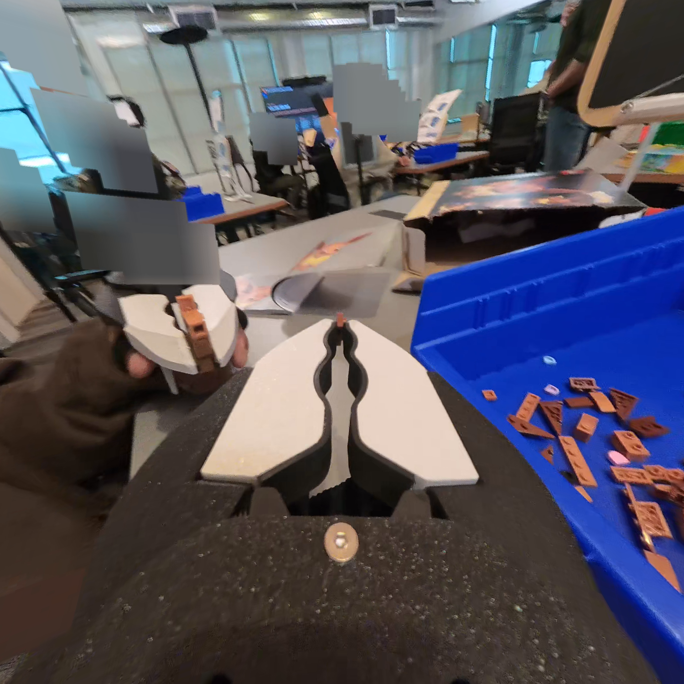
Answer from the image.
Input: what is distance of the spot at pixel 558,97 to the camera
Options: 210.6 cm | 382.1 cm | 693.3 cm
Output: 210.6 cm
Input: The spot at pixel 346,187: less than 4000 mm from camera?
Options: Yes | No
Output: Yes
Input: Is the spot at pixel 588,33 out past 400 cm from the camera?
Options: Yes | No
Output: No
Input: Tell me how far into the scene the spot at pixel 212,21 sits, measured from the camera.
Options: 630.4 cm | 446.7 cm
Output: 446.7 cm
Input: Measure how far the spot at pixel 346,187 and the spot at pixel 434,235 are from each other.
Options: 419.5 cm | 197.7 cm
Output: 197.7 cm
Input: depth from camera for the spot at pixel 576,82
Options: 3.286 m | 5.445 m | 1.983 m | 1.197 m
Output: 1.983 m
